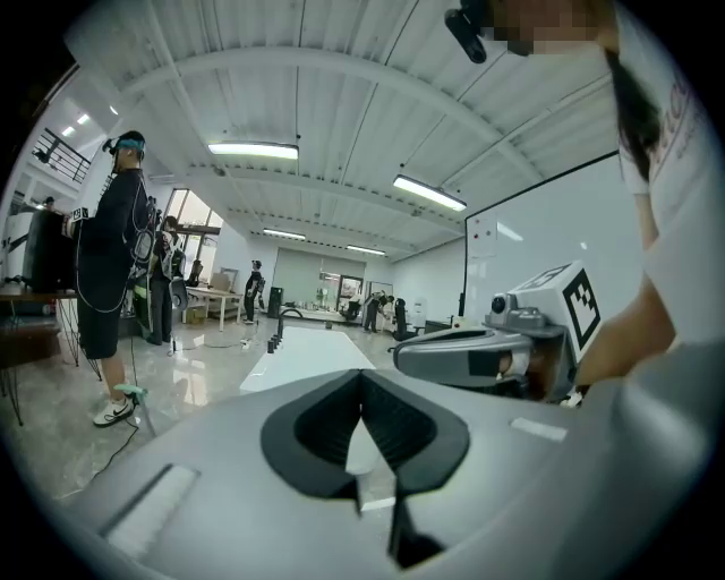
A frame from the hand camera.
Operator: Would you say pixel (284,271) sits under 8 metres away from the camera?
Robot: Yes.
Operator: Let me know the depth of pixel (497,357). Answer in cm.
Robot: Around 10.8 centimetres.
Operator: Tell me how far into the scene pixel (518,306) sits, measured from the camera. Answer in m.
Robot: Around 0.143 metres.
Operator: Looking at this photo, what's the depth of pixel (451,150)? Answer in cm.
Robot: Around 149.2 centimetres.
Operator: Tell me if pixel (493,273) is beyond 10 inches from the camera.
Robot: Yes.
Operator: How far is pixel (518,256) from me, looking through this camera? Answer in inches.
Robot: Around 27.2 inches.
